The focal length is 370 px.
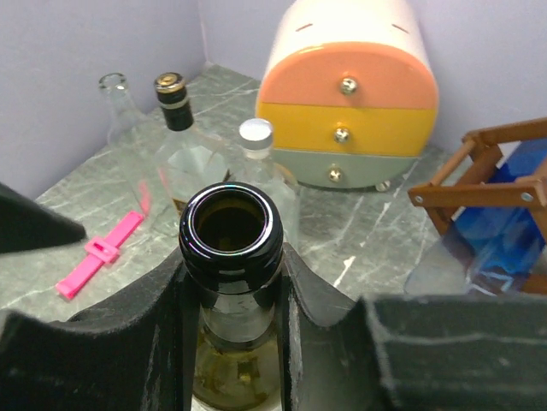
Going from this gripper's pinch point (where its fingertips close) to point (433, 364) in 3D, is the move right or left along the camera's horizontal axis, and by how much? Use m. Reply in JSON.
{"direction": "right", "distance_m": 0.026}

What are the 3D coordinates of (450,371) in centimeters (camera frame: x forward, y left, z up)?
(3.1, -1.5, -1.4)

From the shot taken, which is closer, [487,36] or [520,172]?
[520,172]

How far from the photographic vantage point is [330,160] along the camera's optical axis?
21.25 inches

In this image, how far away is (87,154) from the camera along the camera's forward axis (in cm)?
70.3

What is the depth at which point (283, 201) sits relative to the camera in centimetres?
42.8

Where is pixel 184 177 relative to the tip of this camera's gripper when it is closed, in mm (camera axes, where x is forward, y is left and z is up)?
(254, 85, 48)

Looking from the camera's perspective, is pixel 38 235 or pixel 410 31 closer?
pixel 38 235

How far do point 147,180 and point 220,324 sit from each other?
40.4cm

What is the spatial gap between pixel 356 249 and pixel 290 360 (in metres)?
0.46

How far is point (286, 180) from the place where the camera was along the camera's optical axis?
430mm

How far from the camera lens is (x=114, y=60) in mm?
668

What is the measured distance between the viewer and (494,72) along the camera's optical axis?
1.766 feet

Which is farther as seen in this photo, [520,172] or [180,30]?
[180,30]

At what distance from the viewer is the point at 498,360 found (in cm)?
3.2

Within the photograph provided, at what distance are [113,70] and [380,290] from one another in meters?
0.60

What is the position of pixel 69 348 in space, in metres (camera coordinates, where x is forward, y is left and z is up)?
(0.045, 0.025, -0.018)

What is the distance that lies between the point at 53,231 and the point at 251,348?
5.74 inches

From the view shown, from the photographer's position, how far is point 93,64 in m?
0.64

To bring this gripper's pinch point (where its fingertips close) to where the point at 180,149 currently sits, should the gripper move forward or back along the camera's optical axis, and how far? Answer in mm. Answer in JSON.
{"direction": "forward", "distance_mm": 236}

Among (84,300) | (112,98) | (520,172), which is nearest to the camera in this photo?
(112,98)

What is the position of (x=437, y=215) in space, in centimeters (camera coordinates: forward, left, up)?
(40.0, -17.3, -1.0)

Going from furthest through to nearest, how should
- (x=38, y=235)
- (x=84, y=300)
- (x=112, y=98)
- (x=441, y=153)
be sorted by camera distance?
(x=441, y=153) > (x=84, y=300) > (x=112, y=98) > (x=38, y=235)

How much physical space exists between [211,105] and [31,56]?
326 millimetres

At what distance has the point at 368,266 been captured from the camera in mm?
525

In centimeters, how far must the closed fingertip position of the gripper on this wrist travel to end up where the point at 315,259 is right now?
39.7
